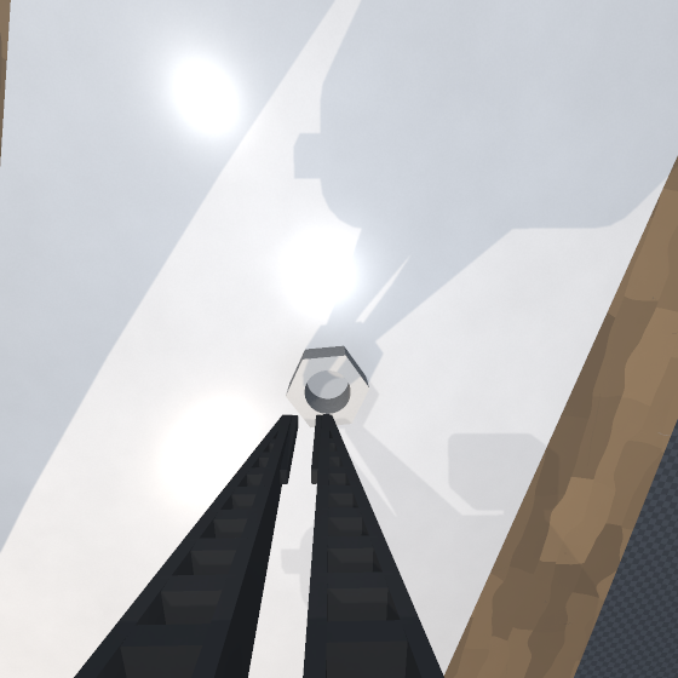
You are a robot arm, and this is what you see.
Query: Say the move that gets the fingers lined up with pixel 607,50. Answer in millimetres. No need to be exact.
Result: Right: 122 millimetres, then up: 143 millimetres.
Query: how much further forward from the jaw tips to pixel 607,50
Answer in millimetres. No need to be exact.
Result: Around 39 millimetres.
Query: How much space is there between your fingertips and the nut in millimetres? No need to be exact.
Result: Around 27 millimetres.
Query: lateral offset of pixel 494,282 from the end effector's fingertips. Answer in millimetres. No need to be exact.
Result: Right: 85 millimetres.
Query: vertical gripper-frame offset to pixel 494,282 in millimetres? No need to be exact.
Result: Up: 50 millimetres.
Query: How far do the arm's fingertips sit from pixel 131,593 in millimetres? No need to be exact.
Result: Around 161 millimetres.
